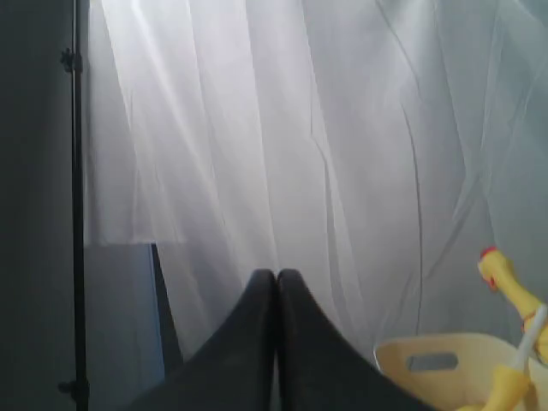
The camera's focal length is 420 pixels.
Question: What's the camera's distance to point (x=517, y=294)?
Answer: Close to 61.6 centimetres.

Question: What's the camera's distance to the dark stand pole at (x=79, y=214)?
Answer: Close to 87.9 centimetres.

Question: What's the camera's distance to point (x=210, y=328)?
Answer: Close to 96.0 centimetres.

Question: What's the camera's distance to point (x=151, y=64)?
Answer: Close to 93.9 centimetres.

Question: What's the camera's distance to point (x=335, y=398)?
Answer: Close to 6.1 centimetres.

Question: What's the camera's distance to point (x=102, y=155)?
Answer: Close to 96.7 centimetres.

